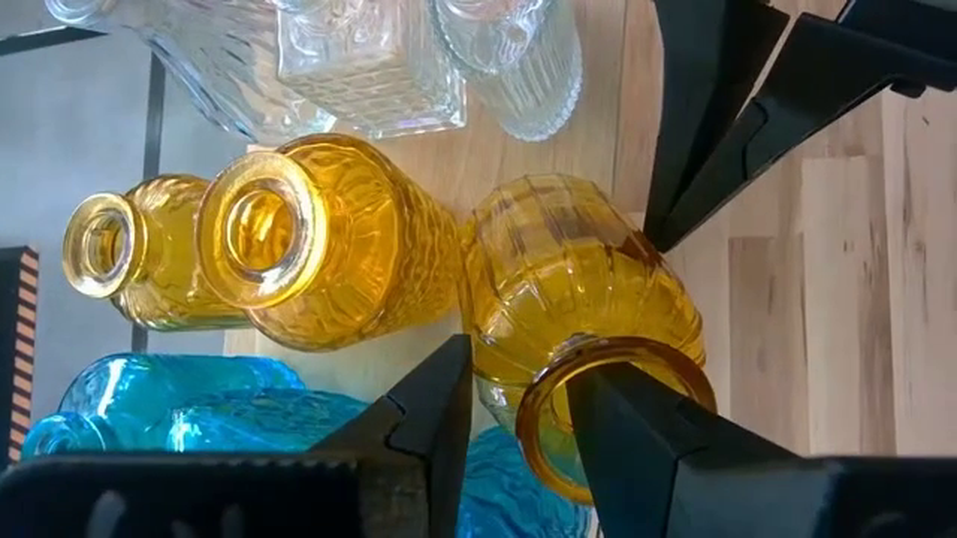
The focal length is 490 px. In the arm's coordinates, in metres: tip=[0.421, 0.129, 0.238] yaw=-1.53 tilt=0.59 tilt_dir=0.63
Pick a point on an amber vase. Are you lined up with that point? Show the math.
Amber vase: pixel (576, 301)
Going straight down, the gripper lands at: (526, 357)
Gap right in the picture ≈ 0.013 m
Gap up in the picture ≈ 0.011 m
Picture right, in the arm's axes = (cos(yaw), sin(yaw)) = (cos(-1.53), sin(-1.53)) = (0.041, -0.999)
Picture up, in the arm's axes = (-sin(yaw), cos(yaw)) = (0.999, 0.041)
Move = gap right × picture right + gap up × picture up = 0.013 × (0.041, -0.999) + 0.011 × (0.999, 0.041) = (0.012, -0.013) m
Target = tip + move = (0.421, 0.129) + (0.012, -0.013) = (0.433, 0.116) m
Distance to move = √(0.012² + (-0.013)²) = 0.018 m
Lined up (within 0.02 m)? 0.018 < 0.02, so yes
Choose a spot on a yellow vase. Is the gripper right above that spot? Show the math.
Yellow vase: pixel (326, 247)
Going straight down, the gripper lands at: (526, 357)
Gap right in the picture ≈ -0.054 m
Gap up in the picture ≈ 0.028 m
Picture right, in the arm's axes = (cos(yaw), sin(yaw)) = (cos(-1.53), sin(-1.53)) = (0.041, -0.999)
Picture up, in the arm's axes = (-sin(yaw), cos(yaw)) = (0.999, 0.041)
Move = gap right × picture right + gap up × picture up = -0.054 × (0.041, -0.999) + 0.028 × (0.999, 0.041) = (0.026, 0.055) m
Target = tip + move = (0.421, 0.129) + (0.026, 0.055) = (0.447, 0.184) m
Distance to move = √(0.026² + 0.055²) = 0.061 m
Lined up (within 0.02 m)? 0.061 ≥ 0.02, so no
